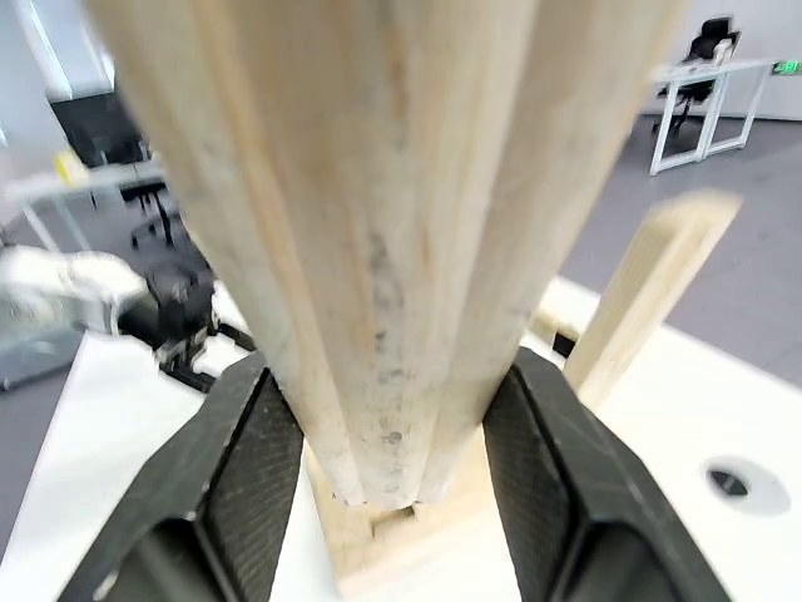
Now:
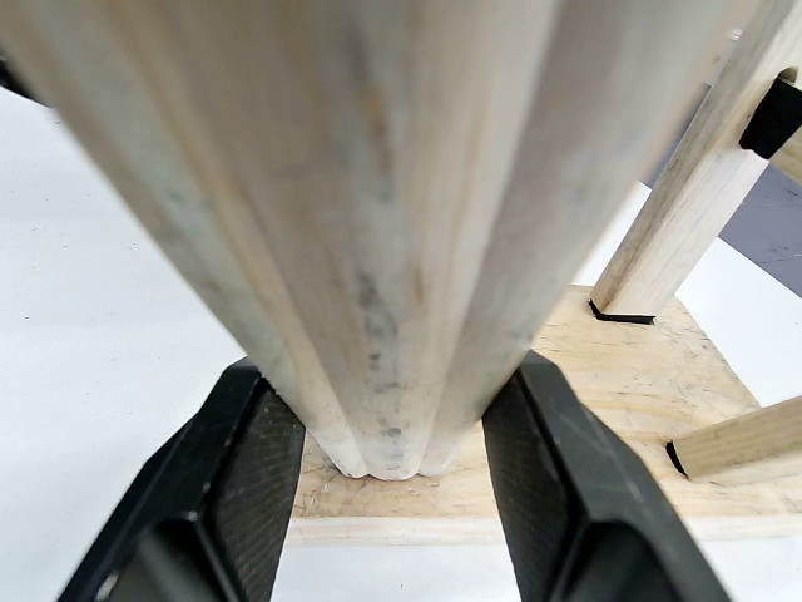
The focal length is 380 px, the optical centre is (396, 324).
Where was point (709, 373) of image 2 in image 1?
hidden
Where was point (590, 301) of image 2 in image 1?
hidden
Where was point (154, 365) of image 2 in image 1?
[286, 538]
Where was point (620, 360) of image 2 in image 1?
hidden
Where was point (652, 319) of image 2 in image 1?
hidden
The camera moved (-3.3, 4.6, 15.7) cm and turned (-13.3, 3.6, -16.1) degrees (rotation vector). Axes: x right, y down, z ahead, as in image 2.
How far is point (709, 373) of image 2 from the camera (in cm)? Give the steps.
Match in image 1: hidden, so can't triangulate
Depth ~ 20.1 cm
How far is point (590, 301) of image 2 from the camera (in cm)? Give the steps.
Match in image 1: hidden, so can't triangulate
Depth ~ 22.8 cm
